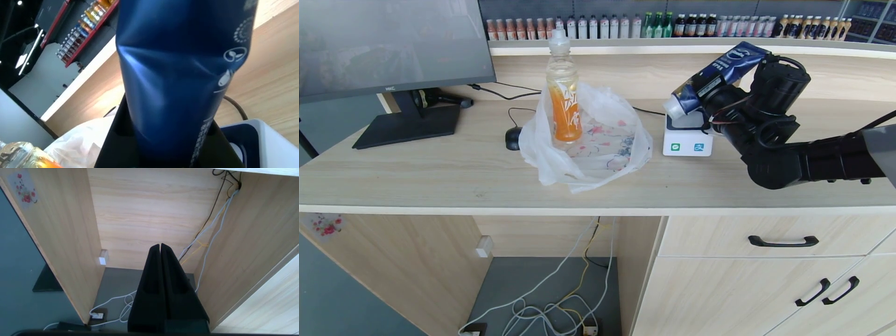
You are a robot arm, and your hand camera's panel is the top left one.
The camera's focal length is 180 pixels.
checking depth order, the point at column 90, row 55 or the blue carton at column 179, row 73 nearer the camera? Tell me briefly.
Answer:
The blue carton at column 179, row 73, by the look of it.
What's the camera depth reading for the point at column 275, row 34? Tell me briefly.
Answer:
Maybe 30.2 cm.
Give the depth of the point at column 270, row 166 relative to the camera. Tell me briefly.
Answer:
Around 10.5 cm.
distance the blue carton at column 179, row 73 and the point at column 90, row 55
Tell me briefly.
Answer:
I get 253.6 cm.
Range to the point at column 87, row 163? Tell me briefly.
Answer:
The camera is 33.5 cm from the point at column 87, row 163.
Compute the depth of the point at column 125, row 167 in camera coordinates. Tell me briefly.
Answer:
Estimated at 6.8 cm.
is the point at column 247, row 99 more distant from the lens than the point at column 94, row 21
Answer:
No
